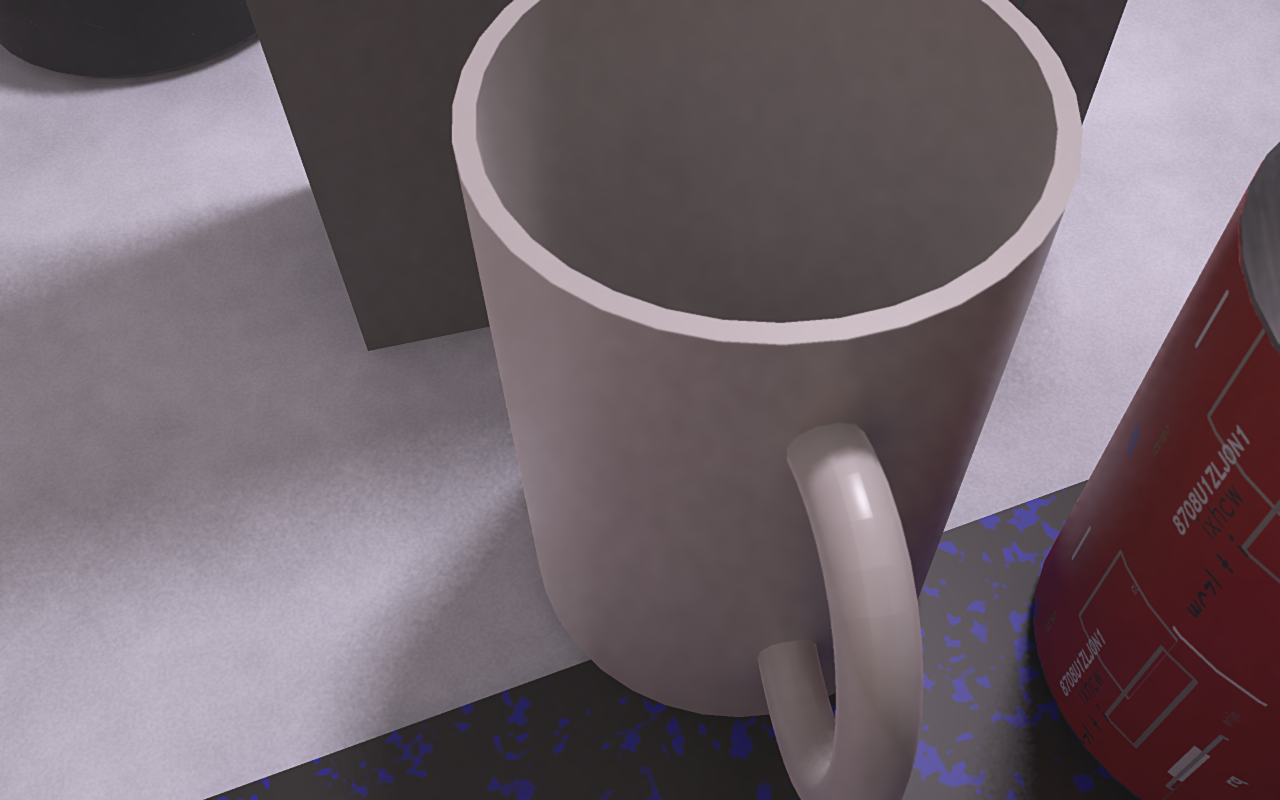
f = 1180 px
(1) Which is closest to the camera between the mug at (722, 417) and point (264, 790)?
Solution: mug at (722, 417)
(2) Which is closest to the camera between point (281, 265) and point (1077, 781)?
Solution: point (1077, 781)
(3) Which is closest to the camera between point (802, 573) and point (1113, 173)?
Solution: point (802, 573)
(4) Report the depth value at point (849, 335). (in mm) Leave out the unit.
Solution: 128
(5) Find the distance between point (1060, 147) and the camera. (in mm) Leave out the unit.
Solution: 144
